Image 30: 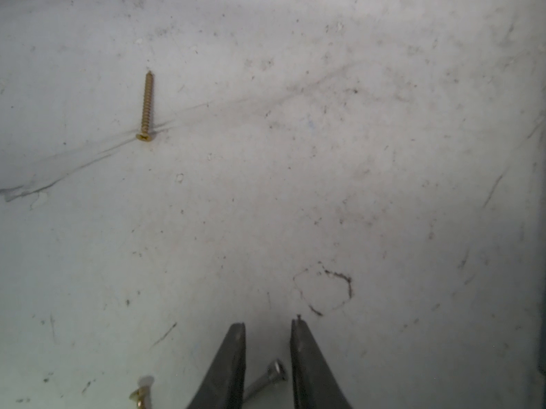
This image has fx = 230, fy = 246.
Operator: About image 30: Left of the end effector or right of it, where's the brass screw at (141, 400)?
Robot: To bring the tool in line with the brass screw at (141, 400), nudge it left.
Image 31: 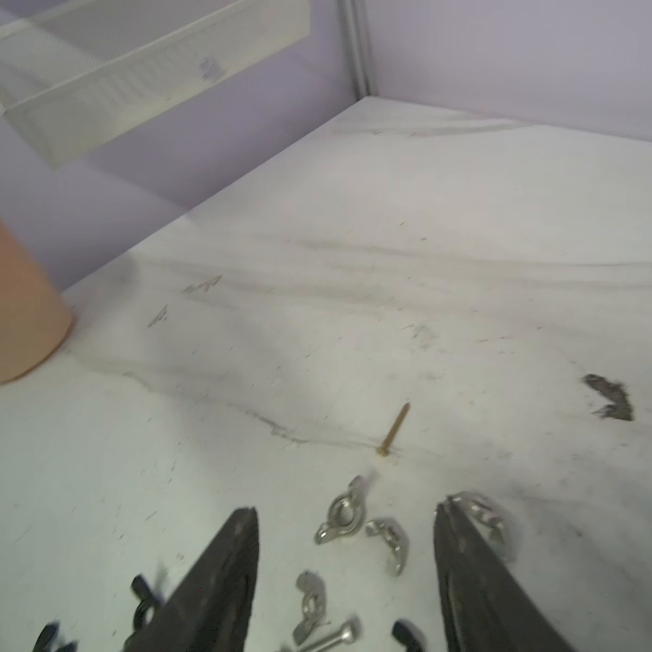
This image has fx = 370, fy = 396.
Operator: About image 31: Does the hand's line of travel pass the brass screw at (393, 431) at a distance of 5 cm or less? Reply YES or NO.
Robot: NO
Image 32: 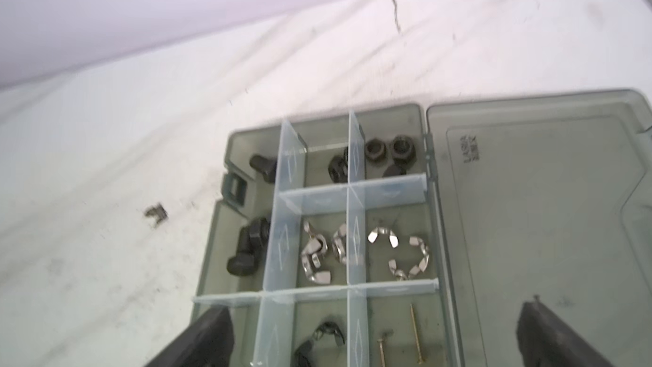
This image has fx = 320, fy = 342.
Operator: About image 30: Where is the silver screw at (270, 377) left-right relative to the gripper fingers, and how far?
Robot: Laterally, the silver screw at (270, 377) lies away from the gripper tips by 0.3 cm to the right.
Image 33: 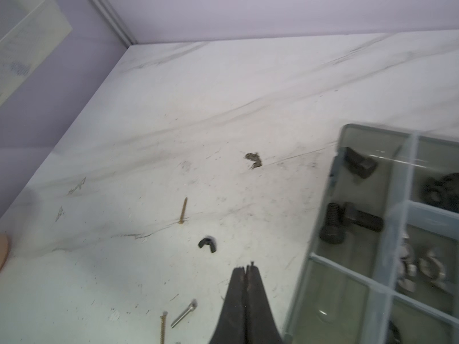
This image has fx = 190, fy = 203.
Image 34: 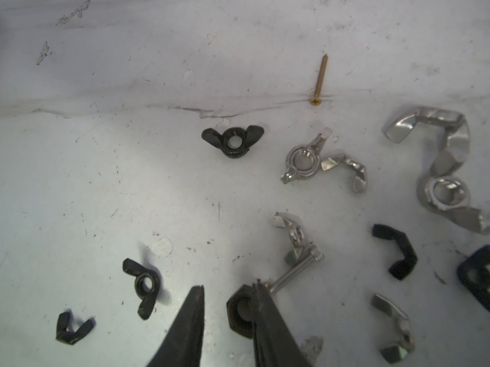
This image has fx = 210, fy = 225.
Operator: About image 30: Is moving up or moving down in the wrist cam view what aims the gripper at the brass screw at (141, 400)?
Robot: In my own camera frame, to point at the brass screw at (141, 400) I have to go down.
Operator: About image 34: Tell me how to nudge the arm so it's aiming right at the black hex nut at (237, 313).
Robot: The lateral and vertical move bringing the gripper in line with the black hex nut at (237, 313) is 0.8 cm to the right and 2.9 cm down.
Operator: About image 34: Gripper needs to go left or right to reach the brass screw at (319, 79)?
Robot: The brass screw at (319, 79) is positioned to the gripper's right.
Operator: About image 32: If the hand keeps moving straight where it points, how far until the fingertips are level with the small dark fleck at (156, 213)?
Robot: The approach-axis offset between the TCP and the small dark fleck at (156, 213) is 22.6 cm.
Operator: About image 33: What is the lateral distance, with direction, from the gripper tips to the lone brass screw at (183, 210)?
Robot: To be in line with the lone brass screw at (183, 210), the fingertips should slide 9.0 cm to the left.
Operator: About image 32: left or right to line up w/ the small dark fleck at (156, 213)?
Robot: To reach the small dark fleck at (156, 213), the hand has to go left.
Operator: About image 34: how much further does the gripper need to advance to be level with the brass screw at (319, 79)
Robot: The brass screw at (319, 79) lies ahead of the gripper tips, along the gripper axis, by 9.5 cm.
